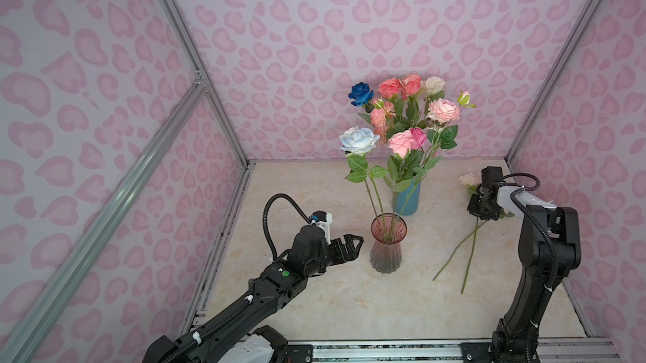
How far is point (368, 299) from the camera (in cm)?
85.4
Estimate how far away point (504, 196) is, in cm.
72.9
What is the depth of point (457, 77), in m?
0.981
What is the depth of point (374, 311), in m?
0.834
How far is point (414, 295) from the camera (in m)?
0.862
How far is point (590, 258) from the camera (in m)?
0.845
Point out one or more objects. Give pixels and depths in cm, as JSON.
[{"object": "coral pink artificial rose", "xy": [388, 87], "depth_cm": 81.4}, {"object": "blue artificial rose", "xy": [361, 94], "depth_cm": 79.3}, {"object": "pink carnation spray stem", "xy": [380, 116], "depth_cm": 76.3}, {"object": "red ribbed glass vase", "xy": [388, 230], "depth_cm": 82.2}]
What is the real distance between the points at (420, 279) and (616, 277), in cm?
53.2
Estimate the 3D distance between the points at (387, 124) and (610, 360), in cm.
88.5
